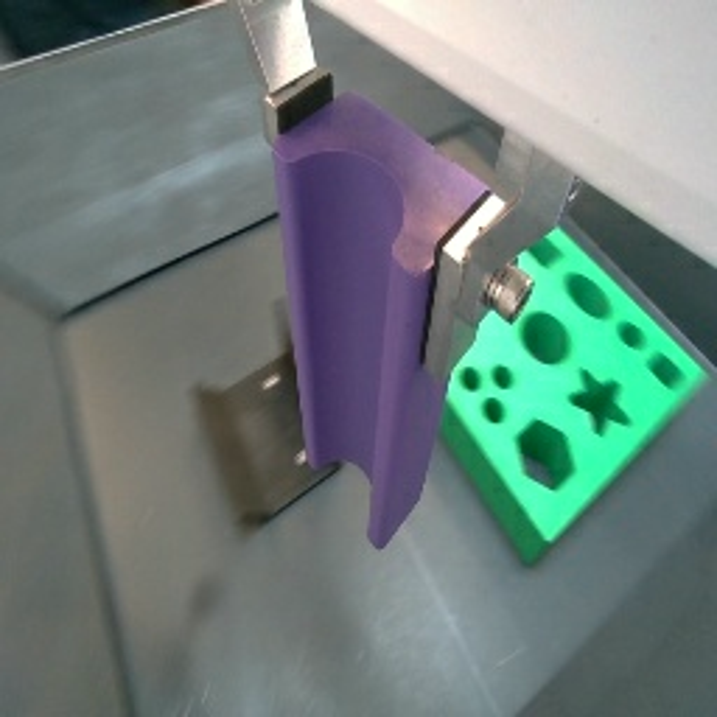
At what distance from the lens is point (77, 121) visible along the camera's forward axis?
20.05 inches

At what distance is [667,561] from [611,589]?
0.188 ft

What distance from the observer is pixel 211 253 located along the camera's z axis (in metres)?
0.563

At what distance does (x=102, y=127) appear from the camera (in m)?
0.517

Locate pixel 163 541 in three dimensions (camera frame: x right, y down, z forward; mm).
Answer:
(-171, 127, 399)

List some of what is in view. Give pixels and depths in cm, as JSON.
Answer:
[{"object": "board", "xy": [575, 393], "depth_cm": 41.9}]

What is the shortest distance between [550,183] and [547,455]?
378 mm

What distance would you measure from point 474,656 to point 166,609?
262 mm

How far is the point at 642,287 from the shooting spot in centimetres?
53.5

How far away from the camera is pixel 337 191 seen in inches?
5.51

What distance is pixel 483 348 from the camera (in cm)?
43.8

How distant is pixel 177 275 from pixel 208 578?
29.1cm

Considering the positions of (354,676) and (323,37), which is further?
(323,37)

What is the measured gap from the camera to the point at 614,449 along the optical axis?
1.274 feet

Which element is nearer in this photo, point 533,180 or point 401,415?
point 533,180

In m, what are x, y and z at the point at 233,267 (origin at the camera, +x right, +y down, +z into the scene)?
(-0.147, -0.086, 0.553)

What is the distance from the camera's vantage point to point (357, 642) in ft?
1.190

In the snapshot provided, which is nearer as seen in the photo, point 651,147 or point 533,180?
point 651,147
